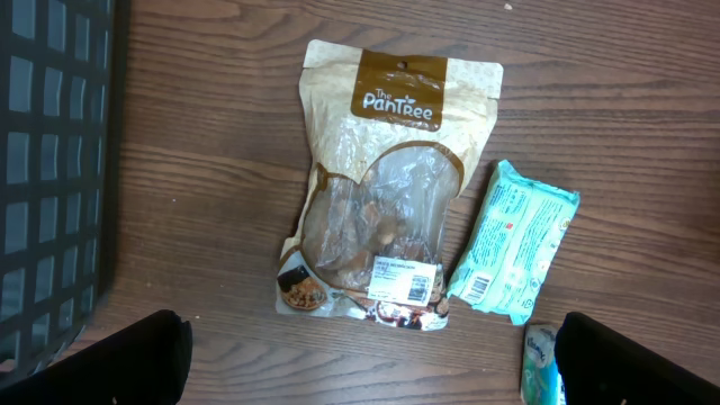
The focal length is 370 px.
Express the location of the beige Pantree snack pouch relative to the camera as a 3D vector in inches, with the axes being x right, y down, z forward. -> (1.2, -2.8, 11.0)
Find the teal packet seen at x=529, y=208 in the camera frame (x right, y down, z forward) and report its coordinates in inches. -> (5.3, 0.2, 11.5)
